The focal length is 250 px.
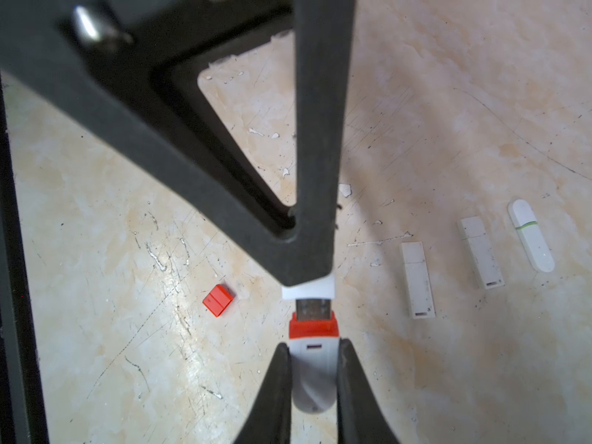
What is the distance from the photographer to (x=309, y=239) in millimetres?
63

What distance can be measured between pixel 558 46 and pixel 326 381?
1.310 feet

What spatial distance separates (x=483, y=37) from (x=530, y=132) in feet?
0.368

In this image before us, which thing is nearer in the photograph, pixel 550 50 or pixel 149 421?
pixel 149 421

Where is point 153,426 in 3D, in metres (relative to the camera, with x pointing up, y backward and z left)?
(-0.132, -0.184, 0.098)

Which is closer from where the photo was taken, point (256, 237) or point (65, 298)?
point (256, 237)

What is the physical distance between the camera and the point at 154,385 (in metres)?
0.189

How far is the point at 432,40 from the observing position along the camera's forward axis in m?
0.254

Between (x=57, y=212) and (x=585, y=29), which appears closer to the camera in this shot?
(x=57, y=212)

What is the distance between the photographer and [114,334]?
19.7cm

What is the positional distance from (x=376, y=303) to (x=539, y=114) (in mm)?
247

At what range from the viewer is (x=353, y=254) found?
0.208 m

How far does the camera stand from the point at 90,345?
0.196 metres

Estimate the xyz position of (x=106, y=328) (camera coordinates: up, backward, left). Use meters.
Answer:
(-0.074, -0.198, 0.141)

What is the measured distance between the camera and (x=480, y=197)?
0.713 ft

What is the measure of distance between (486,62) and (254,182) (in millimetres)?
314

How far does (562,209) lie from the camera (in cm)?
21.3

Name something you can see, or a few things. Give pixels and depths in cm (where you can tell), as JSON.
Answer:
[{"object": "white cover", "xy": [309, 290]}, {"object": "white usb drive", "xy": [313, 369], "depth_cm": 9.3}]
